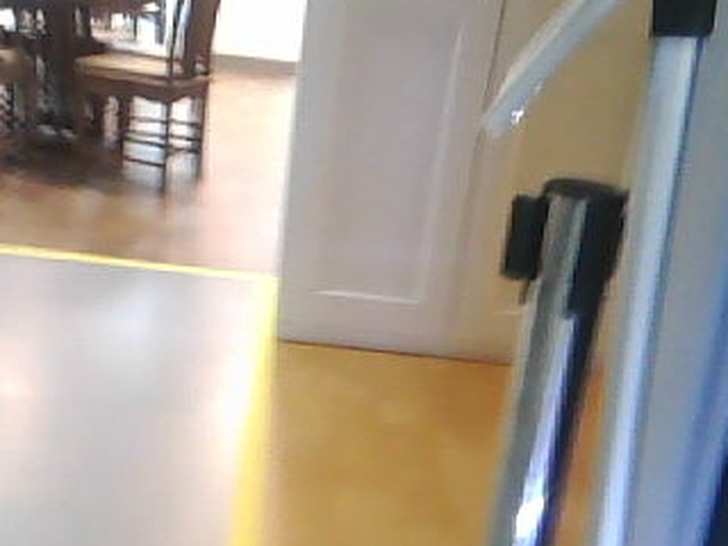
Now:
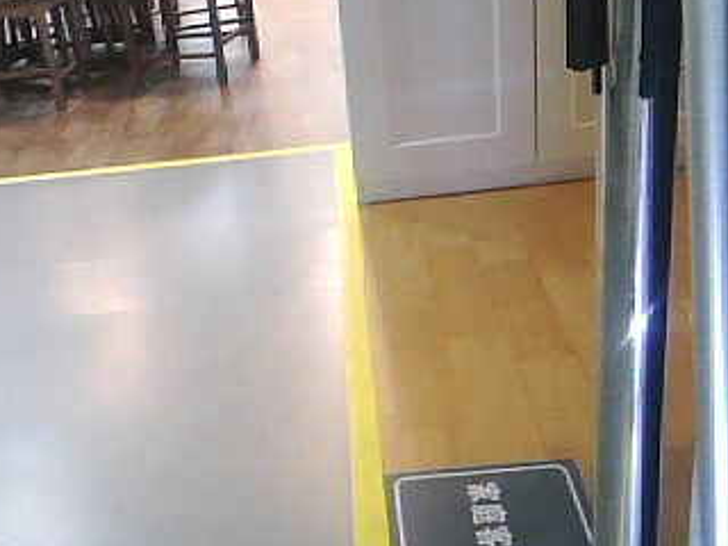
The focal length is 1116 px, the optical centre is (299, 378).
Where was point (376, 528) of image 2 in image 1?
out of view
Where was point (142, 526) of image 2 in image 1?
out of view
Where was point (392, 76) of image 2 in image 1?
[328, 224]
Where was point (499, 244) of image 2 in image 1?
[400, 406]
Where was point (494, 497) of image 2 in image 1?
out of view
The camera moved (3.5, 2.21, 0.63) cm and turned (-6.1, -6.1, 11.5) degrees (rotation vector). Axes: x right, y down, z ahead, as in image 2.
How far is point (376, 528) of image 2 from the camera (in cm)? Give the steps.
Same point in image 1: out of view, so can't triangulate
Depth ~ 167.9 cm
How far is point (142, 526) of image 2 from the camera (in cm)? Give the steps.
Same point in image 1: out of view, so can't triangulate
Depth ~ 177.1 cm
